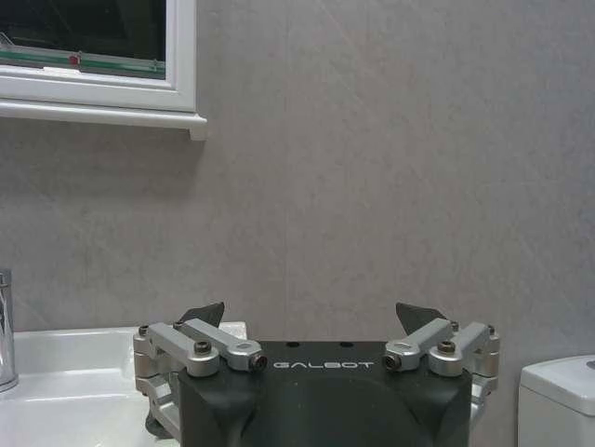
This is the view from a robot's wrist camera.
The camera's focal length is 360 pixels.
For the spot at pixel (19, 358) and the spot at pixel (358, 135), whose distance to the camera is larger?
spot at pixel (358, 135)

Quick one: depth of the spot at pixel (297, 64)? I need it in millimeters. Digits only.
777

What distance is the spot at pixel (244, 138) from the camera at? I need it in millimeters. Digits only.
752

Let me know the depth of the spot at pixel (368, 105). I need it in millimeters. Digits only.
816

